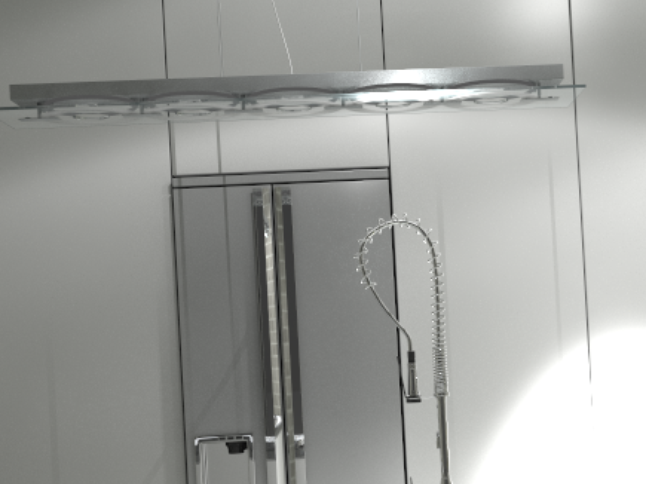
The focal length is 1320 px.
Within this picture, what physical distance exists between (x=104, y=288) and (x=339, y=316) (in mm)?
815

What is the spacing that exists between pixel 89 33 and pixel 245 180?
29.3 inches

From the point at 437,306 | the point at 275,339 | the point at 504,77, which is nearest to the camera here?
the point at 437,306

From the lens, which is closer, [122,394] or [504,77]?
[504,77]

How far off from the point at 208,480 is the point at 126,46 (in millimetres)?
1542

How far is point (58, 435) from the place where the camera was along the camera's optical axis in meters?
4.64

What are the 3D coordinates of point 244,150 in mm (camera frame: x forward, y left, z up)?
(4689, 270, 317)

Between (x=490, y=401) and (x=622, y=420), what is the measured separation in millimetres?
479

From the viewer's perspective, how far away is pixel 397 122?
15.4 feet

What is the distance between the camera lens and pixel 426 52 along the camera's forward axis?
4696 millimetres

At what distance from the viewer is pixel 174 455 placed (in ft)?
15.2

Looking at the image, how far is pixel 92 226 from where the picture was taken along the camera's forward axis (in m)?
4.69

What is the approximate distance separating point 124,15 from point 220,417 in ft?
4.72

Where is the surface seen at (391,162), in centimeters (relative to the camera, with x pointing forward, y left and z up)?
(467, -24, 28)

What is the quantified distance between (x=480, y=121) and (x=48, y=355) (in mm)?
1711

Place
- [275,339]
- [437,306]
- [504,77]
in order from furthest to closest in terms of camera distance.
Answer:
[275,339]
[504,77]
[437,306]

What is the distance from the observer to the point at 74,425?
4.64 meters

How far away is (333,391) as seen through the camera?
4580mm

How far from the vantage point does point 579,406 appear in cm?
459

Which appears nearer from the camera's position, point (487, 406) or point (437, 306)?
point (437, 306)

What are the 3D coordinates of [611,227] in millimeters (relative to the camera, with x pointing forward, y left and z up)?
(4633, -1027, 52)

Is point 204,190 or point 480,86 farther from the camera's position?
point 204,190

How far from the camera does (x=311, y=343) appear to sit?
15.1 ft
